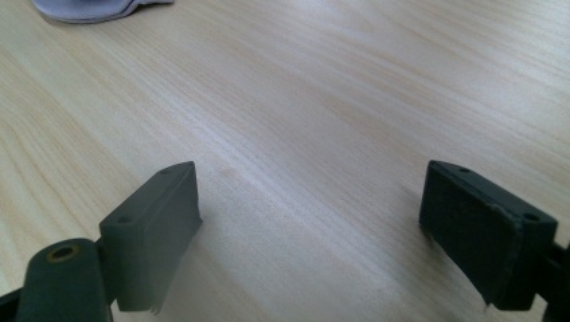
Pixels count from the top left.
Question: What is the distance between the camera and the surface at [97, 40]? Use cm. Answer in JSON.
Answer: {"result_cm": 15.0}

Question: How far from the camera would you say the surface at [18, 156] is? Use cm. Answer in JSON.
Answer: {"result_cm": 11.7}

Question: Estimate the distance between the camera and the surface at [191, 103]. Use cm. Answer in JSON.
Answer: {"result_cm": 12.9}

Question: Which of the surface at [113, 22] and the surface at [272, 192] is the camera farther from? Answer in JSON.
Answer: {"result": "surface at [113, 22]"}

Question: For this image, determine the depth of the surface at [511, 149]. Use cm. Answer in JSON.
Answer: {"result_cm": 11.8}

